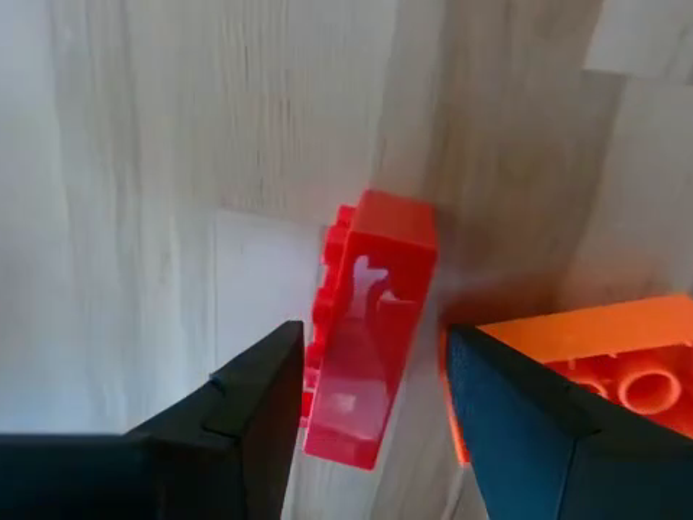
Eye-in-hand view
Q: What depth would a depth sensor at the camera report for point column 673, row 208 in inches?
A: Approx. 4.6 inches
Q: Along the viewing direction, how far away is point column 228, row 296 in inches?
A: Approx. 5.7 inches
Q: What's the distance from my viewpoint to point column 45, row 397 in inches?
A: Approx. 6.8 inches
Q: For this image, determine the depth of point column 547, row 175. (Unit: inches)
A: Approx. 4.7 inches
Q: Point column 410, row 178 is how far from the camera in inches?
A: Approx. 4.9 inches
